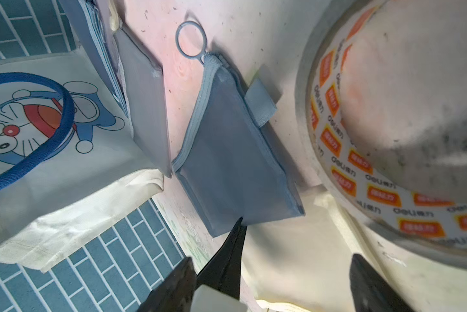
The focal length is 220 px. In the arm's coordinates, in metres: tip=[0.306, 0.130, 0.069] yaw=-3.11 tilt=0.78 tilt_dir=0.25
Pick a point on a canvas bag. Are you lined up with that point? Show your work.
Canvas bag: pixel (28, 225)
Spot straight below the gripper: (331, 193)
Error right in the picture ≈ -0.331 m
Error up in the picture ≈ -0.173 m
Picture right, in the arm's axes = (cos(yaw), sin(yaw)) = (cos(-3.11), sin(-3.11)) = (-1.000, -0.032)
Picture up, in the arm's axes = (-sin(yaw), cos(yaw)) = (0.032, -1.000)
Move = error right × picture right + error up × picture up = -0.331 × (-1.000, -0.032) + (-0.173) × (0.032, -1.000) = (0.325, 0.184) m
New position = tip + move = (0.306, 0.130) + (0.325, 0.184) = (0.631, 0.314) m
Distance to move = √(0.325² + 0.184²) = 0.373 m
Lined up (within 0.02 m)? 0.373 ≥ 0.02, so no
